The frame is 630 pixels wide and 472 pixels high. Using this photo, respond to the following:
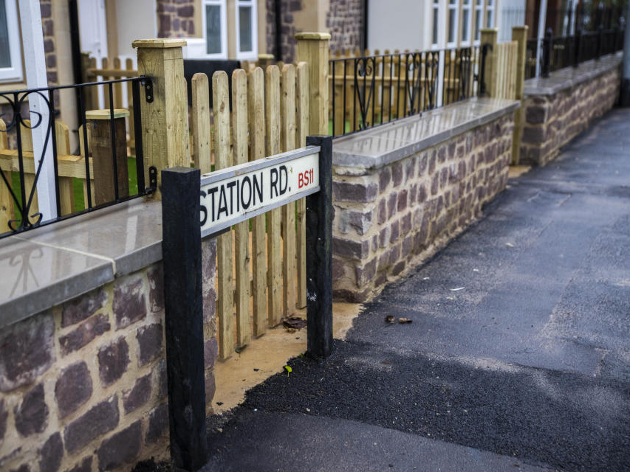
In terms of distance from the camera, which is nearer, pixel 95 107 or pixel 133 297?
pixel 133 297

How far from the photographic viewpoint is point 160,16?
970 centimetres

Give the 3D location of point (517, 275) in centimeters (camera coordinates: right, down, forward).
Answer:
(158, 31, 582)

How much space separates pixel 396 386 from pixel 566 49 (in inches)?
474

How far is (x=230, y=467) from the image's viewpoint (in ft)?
10.4

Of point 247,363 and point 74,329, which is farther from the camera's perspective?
point 247,363

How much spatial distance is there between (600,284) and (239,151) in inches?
124

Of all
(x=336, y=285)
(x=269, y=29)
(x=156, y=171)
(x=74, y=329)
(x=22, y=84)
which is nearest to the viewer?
(x=74, y=329)

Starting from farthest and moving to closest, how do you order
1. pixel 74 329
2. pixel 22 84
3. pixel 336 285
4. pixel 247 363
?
1. pixel 22 84
2. pixel 336 285
3. pixel 247 363
4. pixel 74 329

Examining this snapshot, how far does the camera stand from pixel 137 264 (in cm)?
289

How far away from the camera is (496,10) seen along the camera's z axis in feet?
57.4

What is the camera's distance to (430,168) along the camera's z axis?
6.06m

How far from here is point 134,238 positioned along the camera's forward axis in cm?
303

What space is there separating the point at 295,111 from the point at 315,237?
0.87 metres

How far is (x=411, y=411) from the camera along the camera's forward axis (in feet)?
12.0

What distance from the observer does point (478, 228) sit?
729cm

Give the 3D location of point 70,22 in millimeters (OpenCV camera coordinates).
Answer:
(-2979, -2606, 8983)

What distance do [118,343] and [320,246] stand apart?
1414 mm

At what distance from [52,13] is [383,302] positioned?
5842 millimetres

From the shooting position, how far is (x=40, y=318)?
250 centimetres

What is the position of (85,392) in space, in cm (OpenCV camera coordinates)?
(-86, 59, 276)

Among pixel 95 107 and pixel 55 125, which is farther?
pixel 95 107

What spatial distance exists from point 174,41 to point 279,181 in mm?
811
